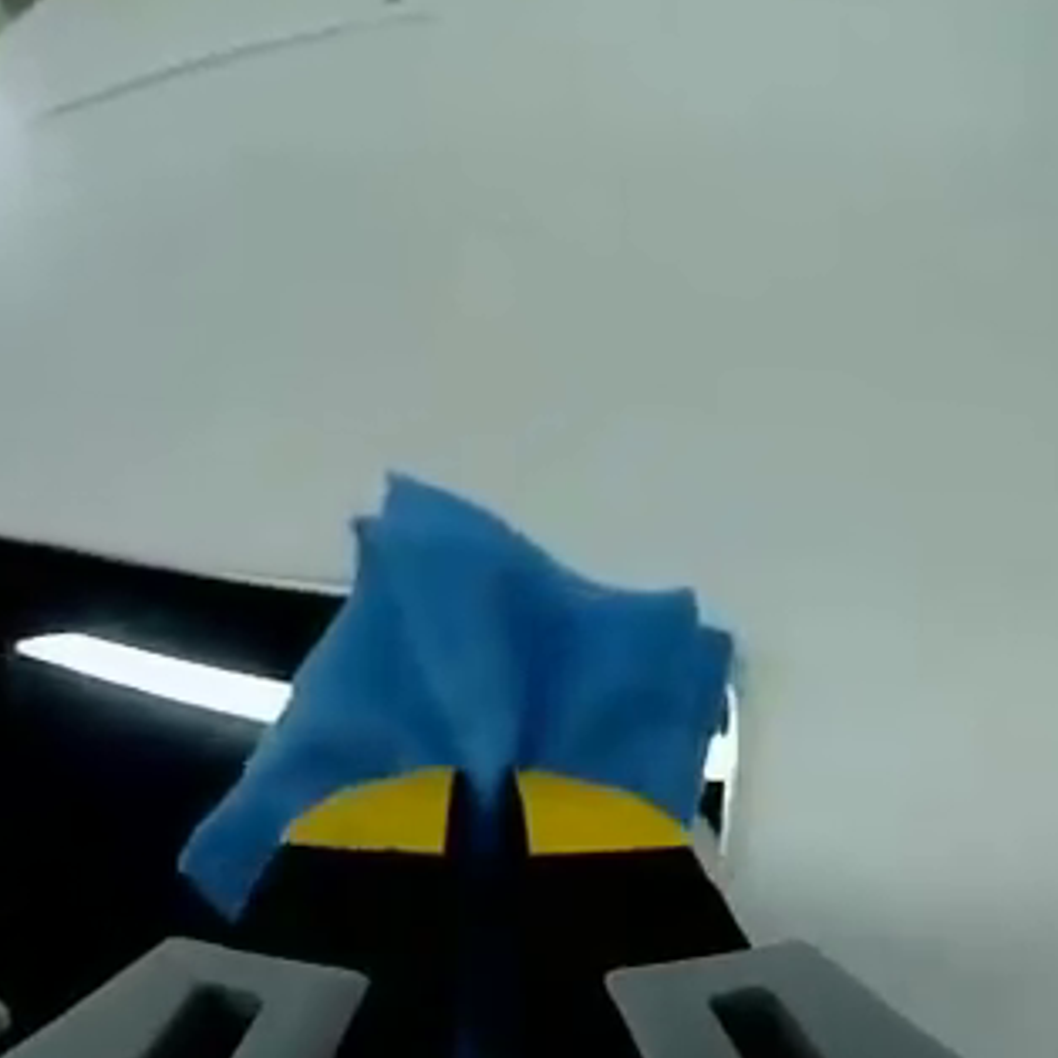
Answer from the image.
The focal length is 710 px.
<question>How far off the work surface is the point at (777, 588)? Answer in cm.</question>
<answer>0</answer>
